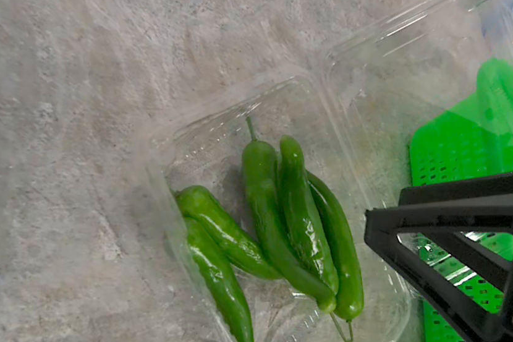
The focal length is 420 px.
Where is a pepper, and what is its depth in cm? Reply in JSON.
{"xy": [198, 203], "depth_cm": 21.9}
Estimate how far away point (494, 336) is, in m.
0.161
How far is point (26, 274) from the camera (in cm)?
18.0
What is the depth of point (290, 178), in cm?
24.4
